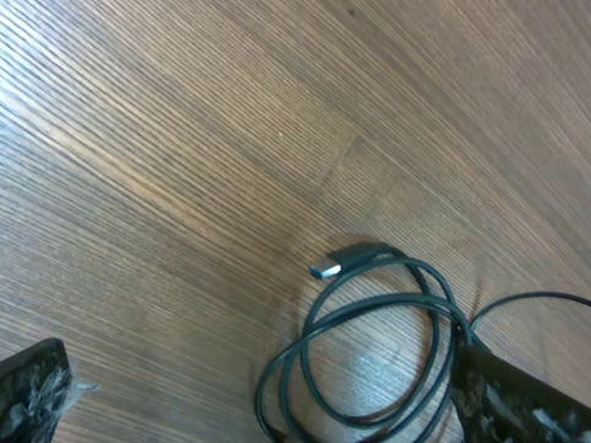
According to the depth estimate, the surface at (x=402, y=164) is 24.8 centimeters from the camera.
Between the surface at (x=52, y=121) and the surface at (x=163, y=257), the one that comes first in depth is the surface at (x=52, y=121).
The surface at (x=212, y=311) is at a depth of 19.8 centimeters.
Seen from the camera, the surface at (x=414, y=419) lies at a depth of 26.4 centimeters.
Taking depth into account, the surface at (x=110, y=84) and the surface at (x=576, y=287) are 36.7 centimeters apart.
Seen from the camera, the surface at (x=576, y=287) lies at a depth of 33.6 centimeters.
